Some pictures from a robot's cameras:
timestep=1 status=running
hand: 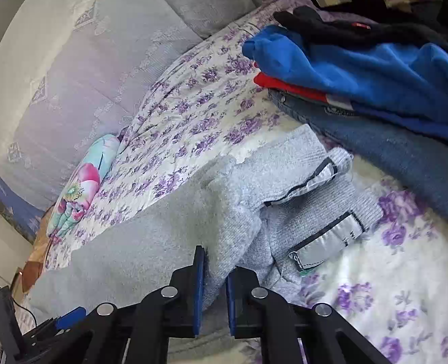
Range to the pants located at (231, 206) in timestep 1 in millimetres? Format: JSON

{"result_mm": 117}

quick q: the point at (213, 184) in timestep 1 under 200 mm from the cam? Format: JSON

{"result": true}

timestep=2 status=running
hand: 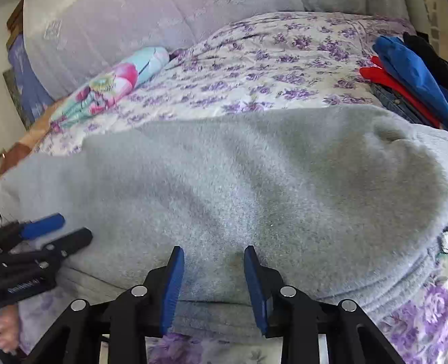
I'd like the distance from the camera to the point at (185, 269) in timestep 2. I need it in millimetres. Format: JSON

{"result_mm": 120}

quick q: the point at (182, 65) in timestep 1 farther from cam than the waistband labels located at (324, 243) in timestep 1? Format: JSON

{"result": true}

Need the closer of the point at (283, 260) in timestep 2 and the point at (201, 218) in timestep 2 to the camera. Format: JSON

{"result": "point at (283, 260) in timestep 2"}

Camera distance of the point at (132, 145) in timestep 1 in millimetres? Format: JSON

{"result_mm": 765}

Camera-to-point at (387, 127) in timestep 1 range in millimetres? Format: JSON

{"result_mm": 129}

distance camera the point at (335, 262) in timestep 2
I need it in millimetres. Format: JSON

{"result_mm": 95}

